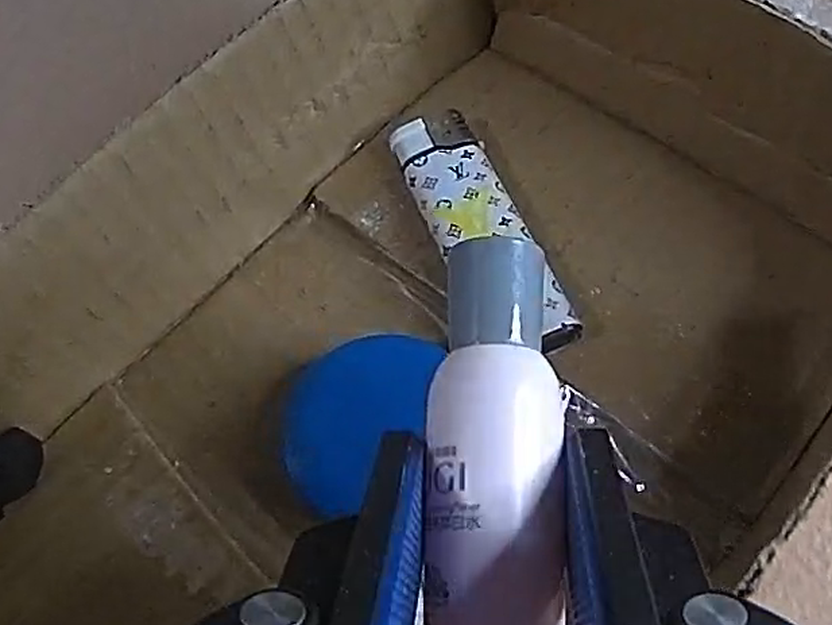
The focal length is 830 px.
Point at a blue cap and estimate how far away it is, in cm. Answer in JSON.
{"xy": [364, 389], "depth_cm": 19.6}
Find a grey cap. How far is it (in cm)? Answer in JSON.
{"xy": [499, 273], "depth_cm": 11.8}
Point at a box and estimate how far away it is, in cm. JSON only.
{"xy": [746, 212], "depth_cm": 22.6}
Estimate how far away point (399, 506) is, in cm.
9.7
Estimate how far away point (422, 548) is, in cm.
10.7
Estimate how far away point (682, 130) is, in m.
0.235
